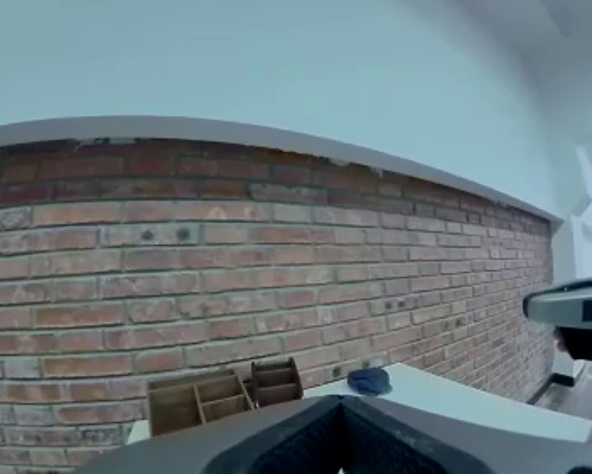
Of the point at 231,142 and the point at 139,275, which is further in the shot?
the point at 231,142

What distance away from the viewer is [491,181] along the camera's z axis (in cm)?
93.1

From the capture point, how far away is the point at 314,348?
66.4cm

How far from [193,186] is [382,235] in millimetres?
582

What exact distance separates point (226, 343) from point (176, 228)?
1.000 ft

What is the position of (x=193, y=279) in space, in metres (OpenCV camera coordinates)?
(-0.249, 0.096, 0.595)

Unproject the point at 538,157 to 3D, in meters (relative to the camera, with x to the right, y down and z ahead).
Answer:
(1.632, -0.622, 1.289)

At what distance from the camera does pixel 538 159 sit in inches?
50.35

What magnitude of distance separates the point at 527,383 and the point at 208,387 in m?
1.945

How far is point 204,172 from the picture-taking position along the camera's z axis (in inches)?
25.48

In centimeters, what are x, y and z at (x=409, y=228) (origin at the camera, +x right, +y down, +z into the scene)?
(40.3, -3.8, 86.2)

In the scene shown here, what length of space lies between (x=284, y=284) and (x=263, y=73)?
1.775ft

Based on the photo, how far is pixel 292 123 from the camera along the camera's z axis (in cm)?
60.5

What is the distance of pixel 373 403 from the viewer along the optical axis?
0.292ft

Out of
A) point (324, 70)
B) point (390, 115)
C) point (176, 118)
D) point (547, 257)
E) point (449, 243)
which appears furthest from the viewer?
point (547, 257)

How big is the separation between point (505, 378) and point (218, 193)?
165.9 centimetres

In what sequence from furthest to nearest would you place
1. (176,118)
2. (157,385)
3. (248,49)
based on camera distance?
(248,49) > (176,118) > (157,385)

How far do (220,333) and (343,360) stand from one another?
1.202 feet

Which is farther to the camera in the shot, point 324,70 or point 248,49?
point 324,70

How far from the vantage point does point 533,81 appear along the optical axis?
1650 mm

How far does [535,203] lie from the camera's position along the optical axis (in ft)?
3.701

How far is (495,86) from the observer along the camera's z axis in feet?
3.800
